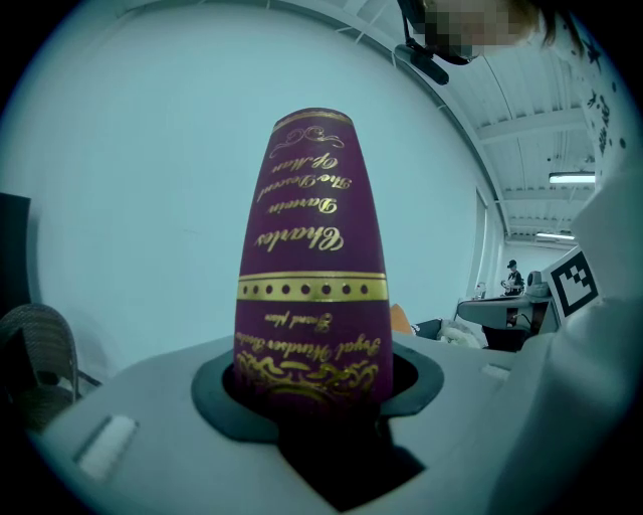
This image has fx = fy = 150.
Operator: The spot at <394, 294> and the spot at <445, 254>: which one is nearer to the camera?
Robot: spot at <394, 294>
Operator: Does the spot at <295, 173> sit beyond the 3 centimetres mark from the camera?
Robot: Yes.
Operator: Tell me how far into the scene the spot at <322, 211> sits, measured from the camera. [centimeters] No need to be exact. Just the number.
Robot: 6
